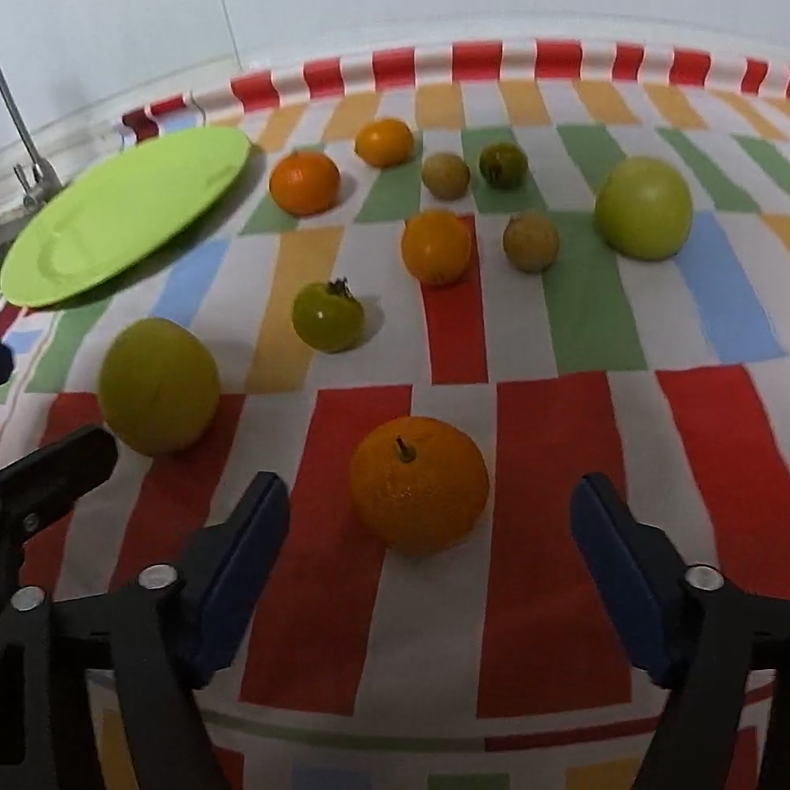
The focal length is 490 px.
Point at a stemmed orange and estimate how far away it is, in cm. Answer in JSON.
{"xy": [419, 485], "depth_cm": 12.4}
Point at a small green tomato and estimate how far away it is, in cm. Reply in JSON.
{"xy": [329, 317], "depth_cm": 18.8}
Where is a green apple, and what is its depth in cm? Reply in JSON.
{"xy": [645, 206], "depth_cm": 19.8}
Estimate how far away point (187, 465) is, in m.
0.170
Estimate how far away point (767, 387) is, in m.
0.164
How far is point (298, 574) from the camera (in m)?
0.140
